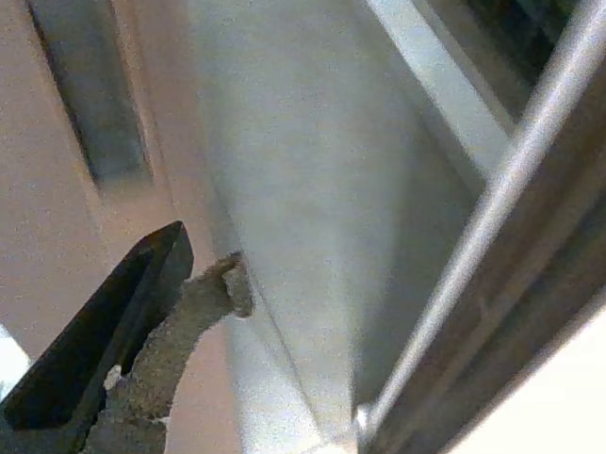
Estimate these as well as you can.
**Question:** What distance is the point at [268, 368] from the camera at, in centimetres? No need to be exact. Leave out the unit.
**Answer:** 126

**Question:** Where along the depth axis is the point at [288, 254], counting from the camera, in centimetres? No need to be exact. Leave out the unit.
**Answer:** 138

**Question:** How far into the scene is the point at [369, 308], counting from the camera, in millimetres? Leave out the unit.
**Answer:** 1337

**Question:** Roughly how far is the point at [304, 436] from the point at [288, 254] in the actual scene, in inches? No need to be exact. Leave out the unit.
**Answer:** 16

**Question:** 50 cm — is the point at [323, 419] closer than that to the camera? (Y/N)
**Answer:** N

